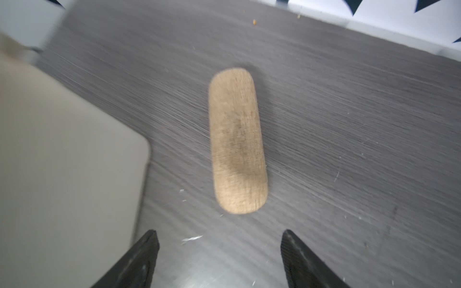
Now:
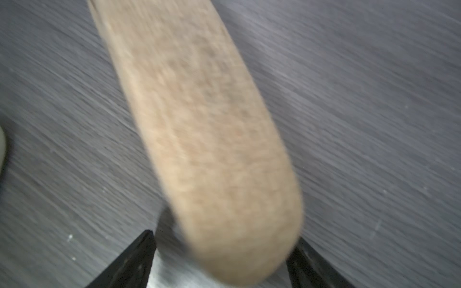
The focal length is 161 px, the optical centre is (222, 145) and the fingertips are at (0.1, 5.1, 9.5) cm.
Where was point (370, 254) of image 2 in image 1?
[335, 189]
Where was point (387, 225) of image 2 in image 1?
[343, 174]
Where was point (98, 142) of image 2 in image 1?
[191, 145]
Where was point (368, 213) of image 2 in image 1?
[332, 168]
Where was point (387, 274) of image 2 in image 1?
[345, 199]
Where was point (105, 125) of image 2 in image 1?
[194, 136]
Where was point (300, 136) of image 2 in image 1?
[292, 133]
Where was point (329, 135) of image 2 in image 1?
[307, 131]
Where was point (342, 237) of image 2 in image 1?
[319, 181]
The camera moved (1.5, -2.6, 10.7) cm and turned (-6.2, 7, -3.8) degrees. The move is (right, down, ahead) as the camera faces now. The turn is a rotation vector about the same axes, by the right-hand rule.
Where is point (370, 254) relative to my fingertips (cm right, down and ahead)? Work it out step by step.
Match in image 1: (335, 189)
Lens distortion: small
Without the rotation = (335, 189) rotated by (6.2, -7, 3.8) degrees = (303, 174)
Parallax in y = 174 - 254 = -80 px
Pixels from centre = 174 - 145 = 29 px
Depth = (focal length * move down - pixels from centre * move ahead) / parallax = (161 * (-2.6) - 29 * 10.7) / (-80) = (-418.6 - 310.3) / (-80) = -728.9 / (-80) = 9.1 cm
Right of the camera: about 8.4 cm
Down from the camera: about 5.8 cm
Offset = (right, down, depth) - fingertips = (8.4, 5.8, 9.1) - (0.1, 5.1, 9.5) = (8.3, 0.7, -0.4) cm
Would the fingertips close on that exact spot? no
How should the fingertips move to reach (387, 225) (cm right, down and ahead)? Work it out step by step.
Match in image 1: (343, 174)
Lens distortion: small
Without the rotation = (343, 174) rotated by (6.2, -7, 3.8) degrees = (312, 161)
Parallax in x = 312 - 387 = -75 px
Pixels from centre = 312 - 222 = 90 px
Depth = (focal length * move right - pixels from centre * move ahead) / parallax = (161 * 1.5 - 90 * 10.7) / (-75) = (241.5 - 963) / (-75) = -721.5 / (-75) = 9.6 cm
Right of the camera: about 9.9 cm
Down from the camera: about 4.5 cm
Offset = (right, down, depth) - fingertips = (9.9, 4.5, 9.6) - (0.1, 5.1, 9.5) = (9.8, -0.6, 0.1) cm
Would the fingertips close on that exact spot? no
